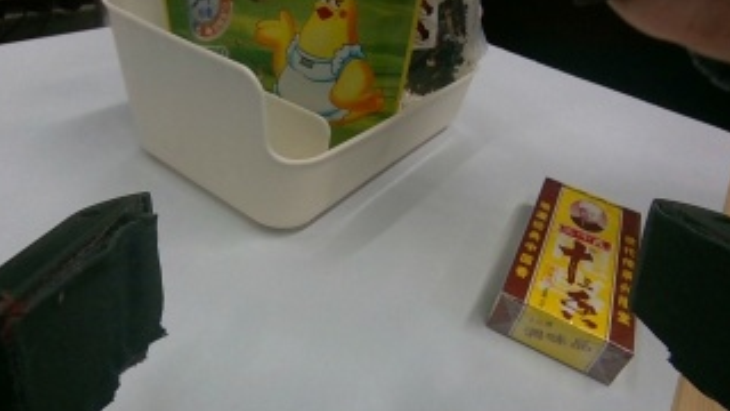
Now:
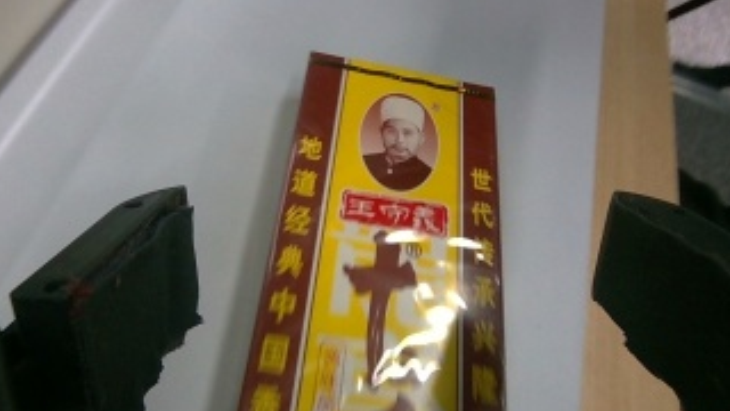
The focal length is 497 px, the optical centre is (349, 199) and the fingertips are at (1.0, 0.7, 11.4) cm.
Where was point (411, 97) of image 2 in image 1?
[595, 204]
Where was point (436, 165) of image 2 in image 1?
[606, 229]
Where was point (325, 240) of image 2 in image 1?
[550, 235]
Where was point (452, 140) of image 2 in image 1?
[616, 224]
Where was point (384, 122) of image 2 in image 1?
[581, 207]
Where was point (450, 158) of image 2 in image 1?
[614, 229]
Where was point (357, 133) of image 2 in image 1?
[567, 208]
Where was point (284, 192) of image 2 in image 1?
[529, 217]
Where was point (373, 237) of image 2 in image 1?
[573, 240]
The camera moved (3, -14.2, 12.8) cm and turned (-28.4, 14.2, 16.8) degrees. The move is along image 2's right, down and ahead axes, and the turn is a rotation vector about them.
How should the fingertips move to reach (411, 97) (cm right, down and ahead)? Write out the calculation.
Same point in image 1: (595, 204)
Lens distortion: small
Corrected for the turn = (595, 204) rotated by (28.4, -14.2, -16.8) degrees = (434, -112)
Parallax in y = -112 - 97 = -209 px
Pixels from centre = -112 - 199 = -311 px
Depth = (focal length * move down - pixels from centre * move ahead) / parallax = (497 * (-14.2) - (-311) * 12.8) / (-209) = (-7057.4 - (-3980.8)) / (-209) = -3076.6 / (-209) = 14.7 cm
Right of the camera = (x - centre x) * depth / focal length = (411 - 349) * 14.7 / 497 = 1.8 cm
Down from the camera = (y - centre y) * depth / focal length = (97 - 199) * 14.7 / 497 = -3.0 cm
From the fingertips = (right, down, depth) - fingertips = (1.8, -3.0, 14.7) - (1.0, 0.7, 11.4) = (0.8, -3.7, 3.3) cm
If I closed now, would that point be between the fingertips? no
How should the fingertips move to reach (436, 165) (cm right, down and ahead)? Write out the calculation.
Same point in image 1: (606, 229)
Lens distortion: small
Corrected for the turn = (606, 229) rotated by (28.4, -14.2, -16.8) degrees = (447, -85)
Parallax in y = -85 - 165 = -250 px
Pixels from centre = -85 - 199 = -284 px
Depth = (focal length * move down - pixels from centre * move ahead) / parallax = (497 * (-14.2) - (-284) * 12.8) / (-250) = (-7057.4 - (-3635.2)) / (-250) = -3422.2 / (-250) = 13.7 cm
Right of the camera = (x - centre x) * depth / focal length = (436 - 349) * 13.7 / 497 = 2.4 cm
Down from the camera = (y - centre y) * depth / focal length = (165 - 199) * 13.7 / 497 = -0.9 cm
From the fingertips = (right, down, depth) - fingertips = (2.4, -0.9, 13.7) - (1.0, 0.7, 11.4) = (1.4, -1.6, 2.3) cm
If I closed now, would that point be between the fingertips? no
